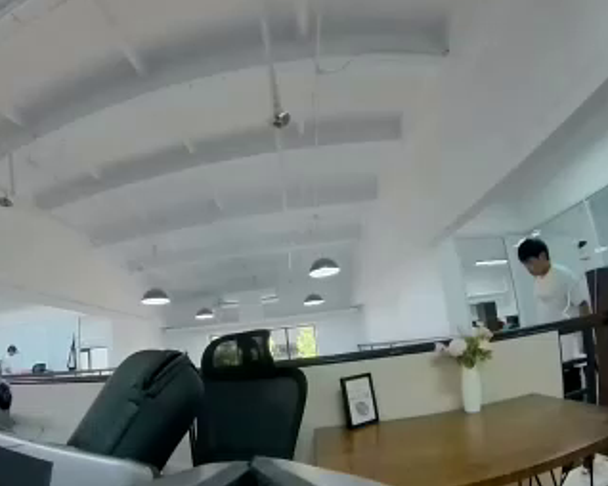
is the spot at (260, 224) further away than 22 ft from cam No.
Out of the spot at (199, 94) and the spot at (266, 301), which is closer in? The spot at (199, 94).
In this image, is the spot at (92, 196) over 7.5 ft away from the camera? Yes.
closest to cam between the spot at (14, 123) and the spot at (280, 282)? The spot at (14, 123).
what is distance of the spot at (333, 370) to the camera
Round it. 4 ft.
